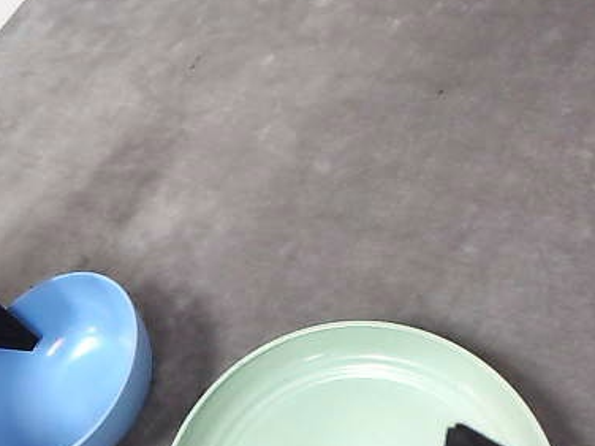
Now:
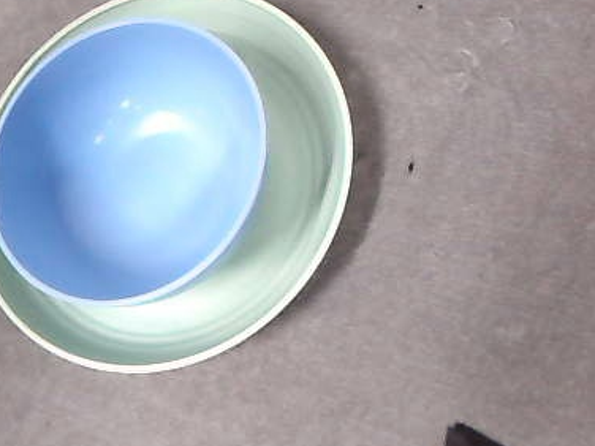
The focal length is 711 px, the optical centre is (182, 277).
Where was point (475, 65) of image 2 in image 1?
out of view
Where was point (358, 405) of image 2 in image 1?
out of view
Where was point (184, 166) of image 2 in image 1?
out of view
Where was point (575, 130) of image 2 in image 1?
out of view
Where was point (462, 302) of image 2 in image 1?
out of view
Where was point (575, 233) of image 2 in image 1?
out of view
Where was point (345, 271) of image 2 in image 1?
out of view
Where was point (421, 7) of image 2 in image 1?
out of view
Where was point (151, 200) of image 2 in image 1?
out of view
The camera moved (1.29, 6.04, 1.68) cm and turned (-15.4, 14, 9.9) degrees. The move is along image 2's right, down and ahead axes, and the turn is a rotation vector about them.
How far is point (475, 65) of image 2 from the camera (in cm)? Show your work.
In image 1: out of view, so can't triangulate
Depth by eye ≈ 33.2 cm
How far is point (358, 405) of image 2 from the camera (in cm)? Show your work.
In image 1: out of view, so can't triangulate
Depth by eye ≈ 31.5 cm
